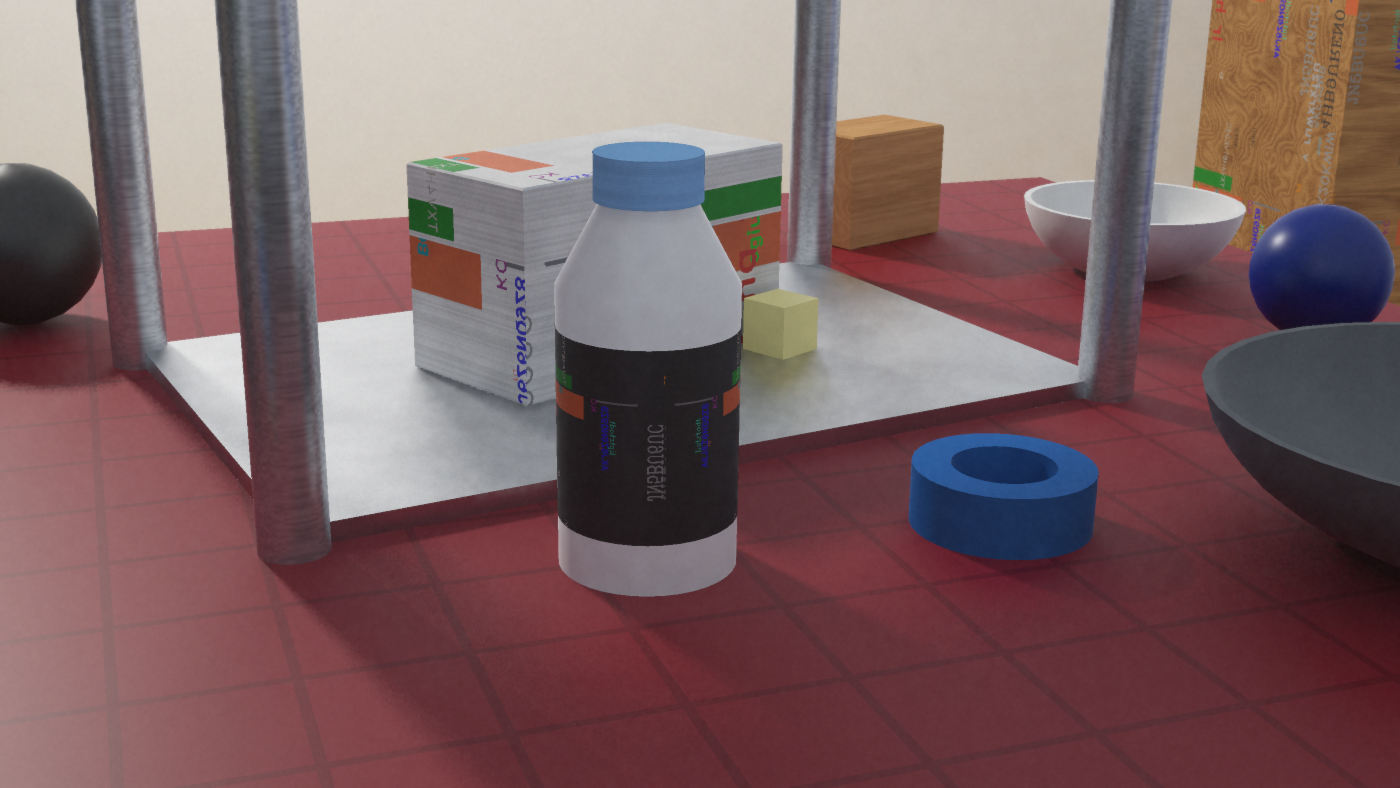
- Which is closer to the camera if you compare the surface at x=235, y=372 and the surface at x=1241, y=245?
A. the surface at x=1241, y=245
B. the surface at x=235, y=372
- B
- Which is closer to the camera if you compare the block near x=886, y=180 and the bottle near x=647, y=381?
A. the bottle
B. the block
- A
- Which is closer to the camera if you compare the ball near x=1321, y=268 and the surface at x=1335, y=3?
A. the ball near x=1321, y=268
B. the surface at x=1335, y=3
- A
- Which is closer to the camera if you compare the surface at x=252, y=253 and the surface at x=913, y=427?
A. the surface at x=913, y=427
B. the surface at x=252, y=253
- B
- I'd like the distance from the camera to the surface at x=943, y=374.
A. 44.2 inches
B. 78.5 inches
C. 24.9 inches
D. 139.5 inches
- C
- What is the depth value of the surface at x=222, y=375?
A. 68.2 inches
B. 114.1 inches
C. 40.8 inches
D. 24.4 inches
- D
